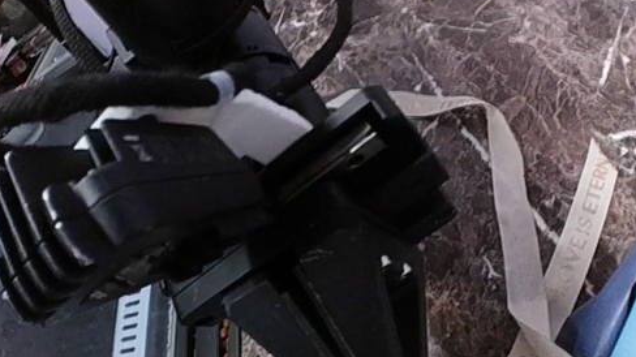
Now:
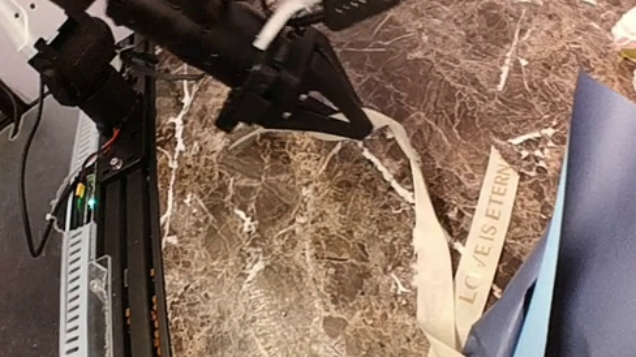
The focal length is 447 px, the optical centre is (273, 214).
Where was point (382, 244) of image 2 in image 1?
[476, 224]
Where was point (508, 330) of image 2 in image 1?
[610, 323]
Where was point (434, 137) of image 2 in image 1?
[534, 123]
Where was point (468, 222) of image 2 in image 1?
[565, 212]
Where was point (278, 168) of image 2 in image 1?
hidden
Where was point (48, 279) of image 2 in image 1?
hidden
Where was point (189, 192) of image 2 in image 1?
hidden
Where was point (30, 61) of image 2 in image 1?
hidden
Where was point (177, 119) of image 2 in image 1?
hidden
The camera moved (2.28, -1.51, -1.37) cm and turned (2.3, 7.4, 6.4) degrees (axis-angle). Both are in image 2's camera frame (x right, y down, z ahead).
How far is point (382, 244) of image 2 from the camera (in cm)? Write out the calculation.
Match in image 1: (476, 224)
Lens distortion: too large to triangulate
Estimated depth ~ 30.4 cm
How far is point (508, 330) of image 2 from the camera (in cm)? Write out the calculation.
Match in image 1: (610, 323)
Lens distortion: too large to triangulate
Estimated depth ~ 18.6 cm
